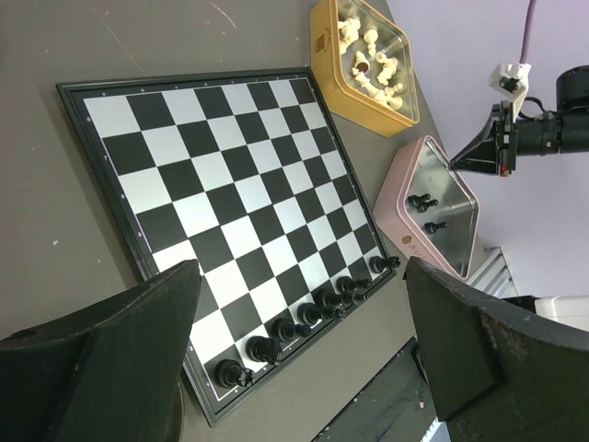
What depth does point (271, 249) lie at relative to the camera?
1.261 ft

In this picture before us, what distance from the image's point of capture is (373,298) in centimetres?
49.9

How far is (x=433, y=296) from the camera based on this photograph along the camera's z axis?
11.7 centimetres

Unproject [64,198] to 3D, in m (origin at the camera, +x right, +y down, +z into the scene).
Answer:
(-0.193, -0.019, 0.293)

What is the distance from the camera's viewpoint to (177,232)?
325 mm

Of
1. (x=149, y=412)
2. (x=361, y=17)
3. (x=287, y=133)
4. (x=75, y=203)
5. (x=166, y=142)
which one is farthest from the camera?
(x=361, y=17)

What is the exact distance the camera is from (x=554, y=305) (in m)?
0.454

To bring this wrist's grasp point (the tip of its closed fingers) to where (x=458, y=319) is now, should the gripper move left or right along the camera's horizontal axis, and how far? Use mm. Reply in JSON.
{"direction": "right", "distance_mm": 42}

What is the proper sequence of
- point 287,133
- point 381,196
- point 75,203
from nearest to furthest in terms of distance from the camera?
1. point 75,203
2. point 287,133
3. point 381,196

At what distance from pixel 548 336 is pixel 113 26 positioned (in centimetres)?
42.7

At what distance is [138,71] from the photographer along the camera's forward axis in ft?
1.179

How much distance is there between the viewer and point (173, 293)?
120 mm

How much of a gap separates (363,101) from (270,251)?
267 millimetres

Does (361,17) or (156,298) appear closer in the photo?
(156,298)

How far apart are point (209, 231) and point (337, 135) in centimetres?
24.3

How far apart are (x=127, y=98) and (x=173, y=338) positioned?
28.0 cm

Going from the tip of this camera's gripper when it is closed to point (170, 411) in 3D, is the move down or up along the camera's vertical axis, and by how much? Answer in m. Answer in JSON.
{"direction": "down", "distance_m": 0.044}

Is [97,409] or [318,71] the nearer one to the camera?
[97,409]

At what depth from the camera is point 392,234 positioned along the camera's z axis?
0.538 meters

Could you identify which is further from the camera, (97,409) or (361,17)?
(361,17)

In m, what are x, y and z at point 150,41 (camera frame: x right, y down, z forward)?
(-0.157, -0.189, 0.375)

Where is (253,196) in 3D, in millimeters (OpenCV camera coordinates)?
(-49, -27, 386)

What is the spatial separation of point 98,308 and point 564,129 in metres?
0.604

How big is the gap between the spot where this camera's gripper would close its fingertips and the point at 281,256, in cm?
24.3

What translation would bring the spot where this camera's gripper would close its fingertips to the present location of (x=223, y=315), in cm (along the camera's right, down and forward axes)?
(-7.2, 6.8, 18.5)

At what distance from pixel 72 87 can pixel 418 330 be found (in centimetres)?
32.2

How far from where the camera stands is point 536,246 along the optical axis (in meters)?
0.743
